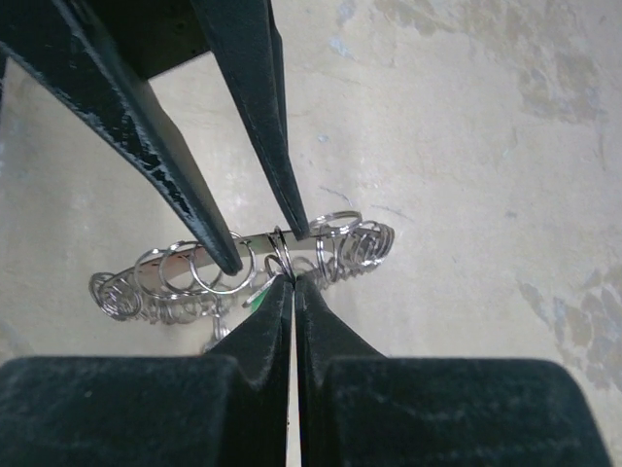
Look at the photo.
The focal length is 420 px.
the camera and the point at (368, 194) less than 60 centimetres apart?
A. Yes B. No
A. Yes
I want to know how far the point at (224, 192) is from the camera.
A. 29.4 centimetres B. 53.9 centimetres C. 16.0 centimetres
A. 29.4 centimetres
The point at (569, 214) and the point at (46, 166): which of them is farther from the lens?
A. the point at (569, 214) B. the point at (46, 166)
A. the point at (569, 214)
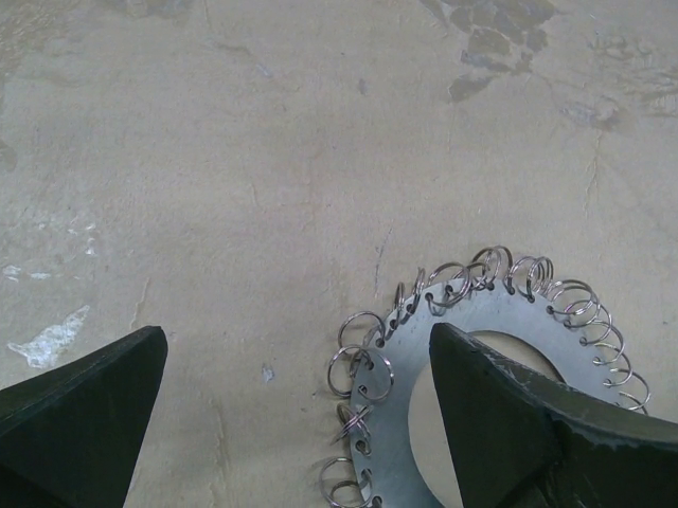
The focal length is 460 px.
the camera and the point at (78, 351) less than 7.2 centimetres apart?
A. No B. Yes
A. No
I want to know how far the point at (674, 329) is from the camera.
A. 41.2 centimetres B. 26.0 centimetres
B. 26.0 centimetres
